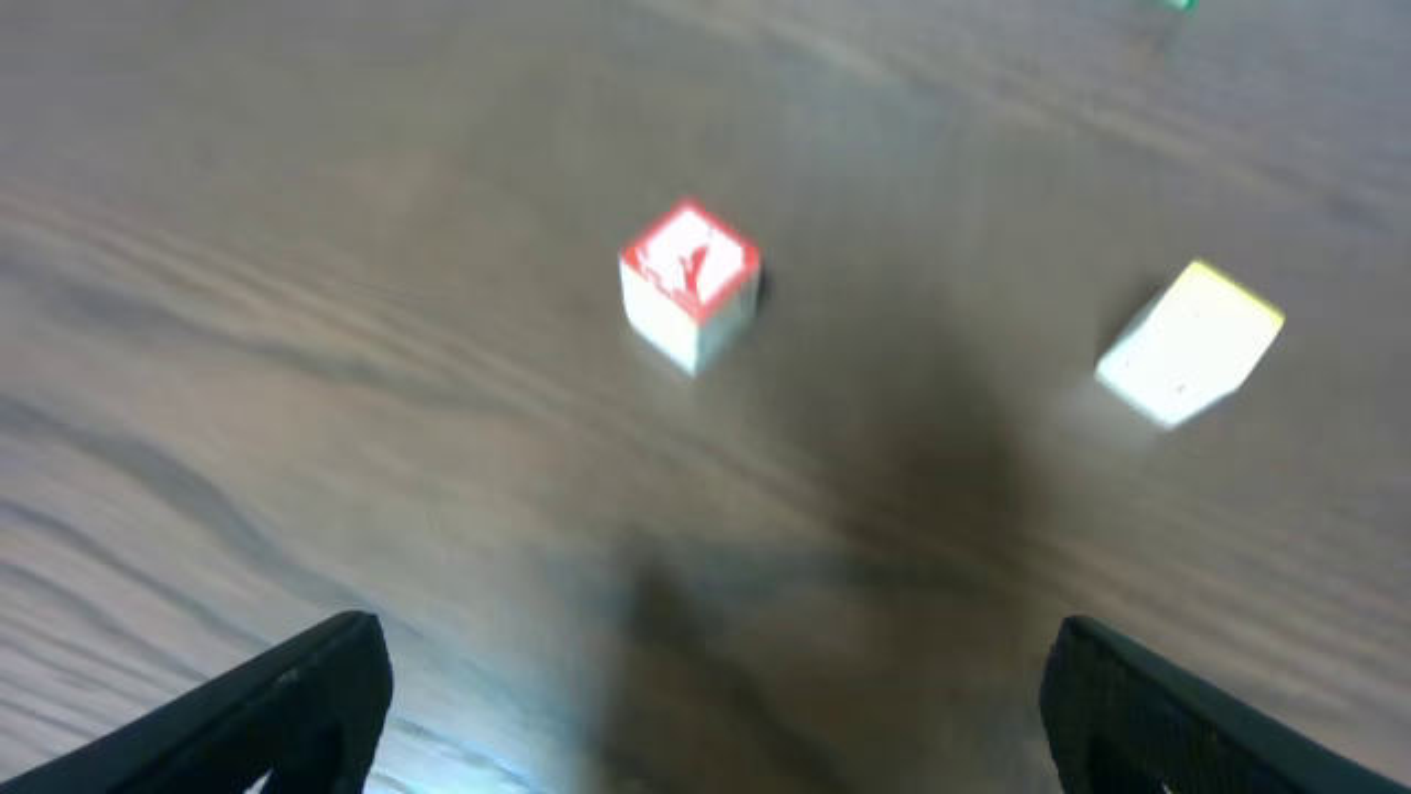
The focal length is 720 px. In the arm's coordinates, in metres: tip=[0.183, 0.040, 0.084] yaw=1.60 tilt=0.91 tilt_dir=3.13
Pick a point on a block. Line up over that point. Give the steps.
Block: at (1182, 356)
Going straight down, the gripper lands at: (683, 696)
Error right in the picture: about 0.139 m
Error up in the picture: about 0.089 m
Picture right, in the arm's axes = (cos(yaw), sin(yaw)) = (cos(1.60), sin(1.60)) = (-0.029, 1.000)
Picture up, in the arm's axes = (-sin(yaw), cos(yaw)) = (-1.000, -0.029)
Move = error right * picture right + error up * picture up = 0.139 * (-0.029, 1.000) + 0.089 * (-1.000, -0.029) = (-0.093, 0.136) m
Goal = tip + move = (0.183, 0.040) + (-0.093, 0.136) = (0.090, 0.176) m
Distance to move = sqrt((-0.093)^2 + 0.136^2) = 0.165 m
Lined up before moving (within 0.02 m)? 0.165 >= 0.02, so no
